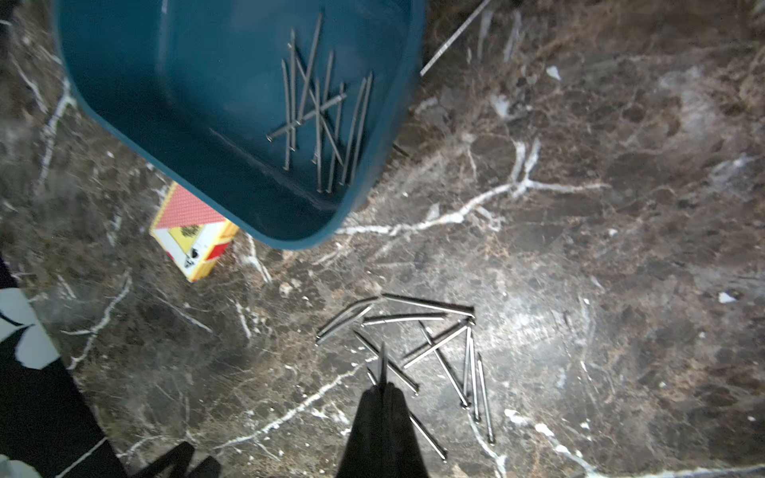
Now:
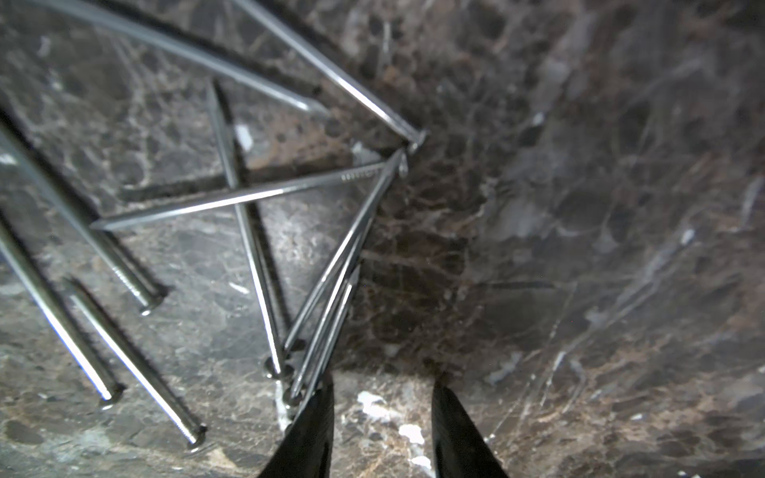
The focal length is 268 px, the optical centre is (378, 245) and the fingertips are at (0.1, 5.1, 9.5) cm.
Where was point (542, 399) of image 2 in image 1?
[595, 389]
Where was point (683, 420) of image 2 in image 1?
[695, 378]
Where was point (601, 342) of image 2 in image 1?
[595, 351]
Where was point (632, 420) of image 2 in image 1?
[662, 387]
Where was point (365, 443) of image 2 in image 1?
[524, 442]
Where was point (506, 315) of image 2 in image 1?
[541, 354]
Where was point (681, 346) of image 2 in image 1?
[638, 339]
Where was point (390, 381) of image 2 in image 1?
[514, 400]
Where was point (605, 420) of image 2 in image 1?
[645, 391]
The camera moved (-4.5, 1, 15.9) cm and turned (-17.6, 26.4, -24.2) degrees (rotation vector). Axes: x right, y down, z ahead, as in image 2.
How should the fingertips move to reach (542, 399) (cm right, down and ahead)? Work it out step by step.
Same point in image 1: (595, 389)
Lens distortion: small
Without the rotation = (595, 389) rotated by (17.6, -26.4, 24.2) degrees = (388, 315)
Disparity in x = 388 − 542 = -154 px
Pixels from centre = 388 − 378 = 10 px
Depth = (focal length × move right − pixels from centre × move ahead) ÷ disparity = (268 × (-4.5) − 10 × 15.9) ÷ (-154) = (-1206 − 159) ÷ (-154) = -1365 ÷ (-154) = 8.9 cm
Right of the camera ≈ 5.4 cm
Down from the camera ≈ 4.8 cm
Offset = (right, down, depth) − fingertips = (5.4, 4.8, 8.9) − (0.1, 5.1, 9.5) = (5.3, -0.3, -0.6) cm
Between the fingers? no
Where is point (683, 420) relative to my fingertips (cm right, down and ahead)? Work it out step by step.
Same point in image 1: (695, 378)
Lens distortion: small
Without the rotation = (695, 378) rotated by (17.6, -26.4, 24.2) degrees = (443, 322)
Disparity in x = 443 − 683 = -240 px
Pixels from centre = 443 − 378 = 65 px
Depth = (focal length × move right − pixels from centre × move ahead) ÷ disparity = (268 × (-4.5) − 65 × 15.9) ÷ (-240) = (-1206 − 1033.5) ÷ (-240) = -2239.5 ÷ (-240) = 9.3 cm
Right of the camera ≈ 10.7 cm
Down from the camera ≈ 5.7 cm
Offset = (right, down, depth) − fingertips = (10.7, 5.7, 9.3) − (0.1, 5.1, 9.5) = (10.6, 0.6, -0.2) cm
Between the fingers? no
